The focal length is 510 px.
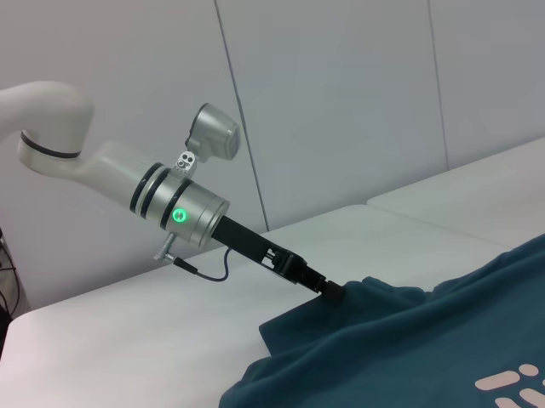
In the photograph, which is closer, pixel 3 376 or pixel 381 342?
pixel 381 342

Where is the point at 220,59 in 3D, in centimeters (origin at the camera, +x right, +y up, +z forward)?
(-9.7, 24.7, 87.0)

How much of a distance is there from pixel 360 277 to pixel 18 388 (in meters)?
0.415

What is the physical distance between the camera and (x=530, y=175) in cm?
89.1

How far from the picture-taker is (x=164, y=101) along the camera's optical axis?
33.66 inches

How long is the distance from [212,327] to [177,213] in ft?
0.612

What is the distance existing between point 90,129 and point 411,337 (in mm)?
597

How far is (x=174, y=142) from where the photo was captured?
0.874 metres

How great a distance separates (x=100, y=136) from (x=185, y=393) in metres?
0.487

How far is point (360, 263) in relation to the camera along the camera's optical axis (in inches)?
27.49

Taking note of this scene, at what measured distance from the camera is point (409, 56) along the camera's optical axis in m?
0.983

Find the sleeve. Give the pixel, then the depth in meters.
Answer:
[317, 323], 0.559 meters

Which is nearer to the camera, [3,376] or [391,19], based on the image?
[3,376]

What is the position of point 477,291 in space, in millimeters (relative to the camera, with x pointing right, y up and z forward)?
(204, -89, 532)

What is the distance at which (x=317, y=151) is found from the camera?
965 millimetres

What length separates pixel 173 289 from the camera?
76.4 centimetres

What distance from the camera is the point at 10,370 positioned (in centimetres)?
62.2

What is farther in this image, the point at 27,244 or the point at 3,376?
the point at 27,244
